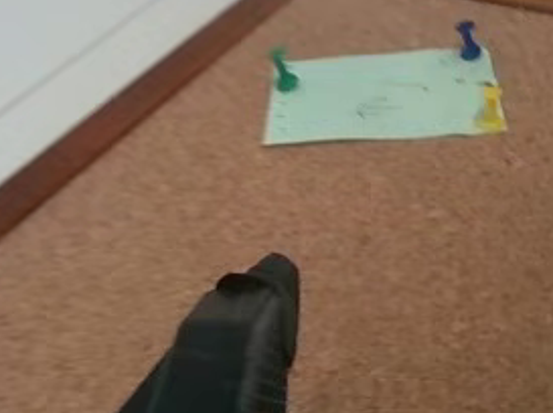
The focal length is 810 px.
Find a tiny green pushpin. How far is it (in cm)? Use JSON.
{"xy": [286, 79], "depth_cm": 27.2}
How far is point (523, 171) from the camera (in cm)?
23.1
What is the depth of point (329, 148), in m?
0.25
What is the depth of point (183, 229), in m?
0.23
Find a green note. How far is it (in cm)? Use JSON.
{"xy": [404, 94], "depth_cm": 26.6}
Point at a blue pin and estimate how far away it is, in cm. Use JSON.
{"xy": [472, 53], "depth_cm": 27.7}
